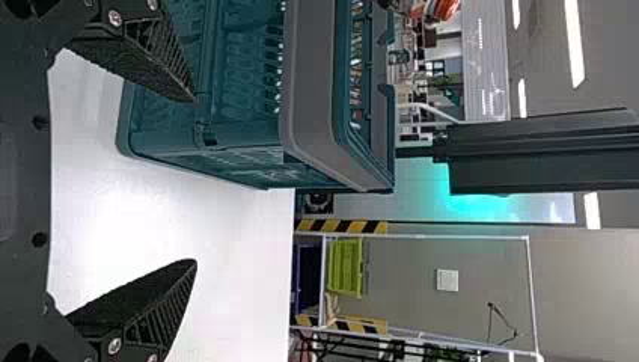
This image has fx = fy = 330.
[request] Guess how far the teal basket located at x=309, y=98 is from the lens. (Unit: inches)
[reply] 11 inches
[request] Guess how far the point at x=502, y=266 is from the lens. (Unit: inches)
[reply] 76 inches
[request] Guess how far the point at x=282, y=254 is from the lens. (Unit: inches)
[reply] 28 inches
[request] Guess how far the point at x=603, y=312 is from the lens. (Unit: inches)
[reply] 68 inches
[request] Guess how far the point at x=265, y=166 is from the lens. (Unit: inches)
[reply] 17 inches
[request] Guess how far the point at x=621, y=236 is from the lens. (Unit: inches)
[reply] 69 inches
